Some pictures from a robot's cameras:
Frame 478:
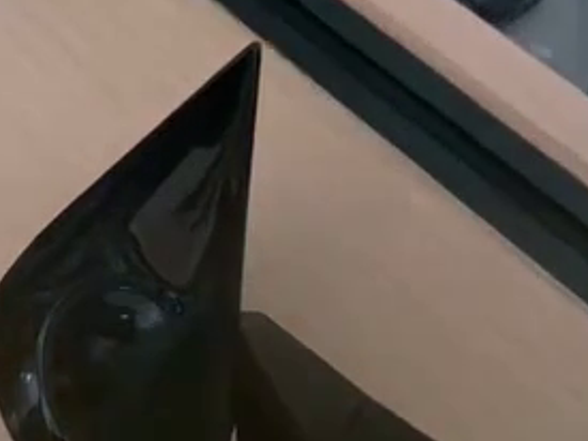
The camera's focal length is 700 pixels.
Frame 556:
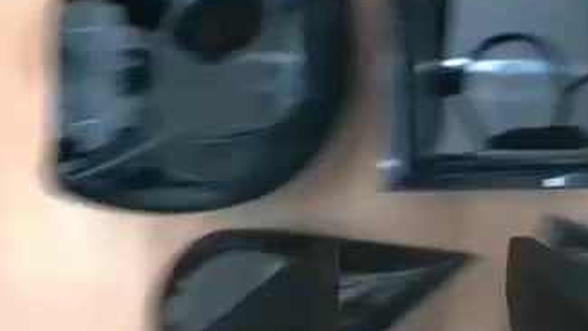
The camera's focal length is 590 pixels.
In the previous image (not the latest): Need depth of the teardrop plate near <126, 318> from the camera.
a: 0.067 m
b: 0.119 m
b: 0.119 m
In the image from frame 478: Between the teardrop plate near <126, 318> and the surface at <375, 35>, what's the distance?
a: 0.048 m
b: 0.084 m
b: 0.084 m
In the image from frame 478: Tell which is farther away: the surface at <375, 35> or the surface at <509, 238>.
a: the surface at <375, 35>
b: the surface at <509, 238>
a: the surface at <375, 35>
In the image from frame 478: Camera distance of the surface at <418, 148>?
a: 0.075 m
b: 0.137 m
b: 0.137 m
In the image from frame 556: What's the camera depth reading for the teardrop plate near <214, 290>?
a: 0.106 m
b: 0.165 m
b: 0.165 m
